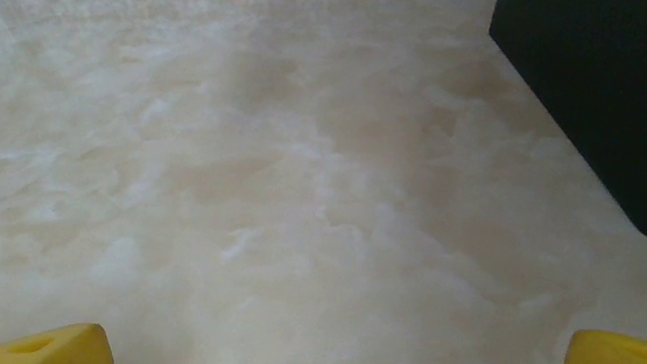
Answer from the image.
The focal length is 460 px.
- Vertical gripper aim correction toward the dark box @ (620, 63) (wrist cam): Up
- TCP lateral offset to the dark box @ (620, 63): Right 4 inches
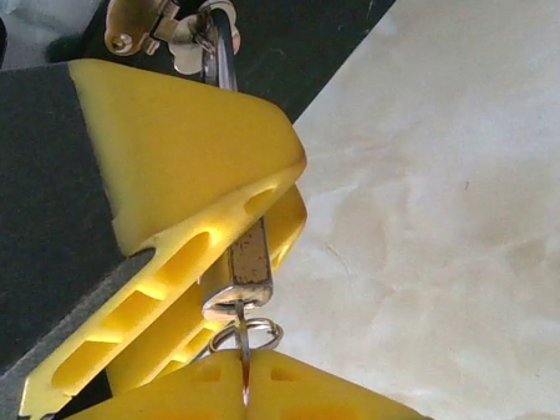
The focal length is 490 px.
- Vertical gripper aim correction toward the key (wrist cam): Up
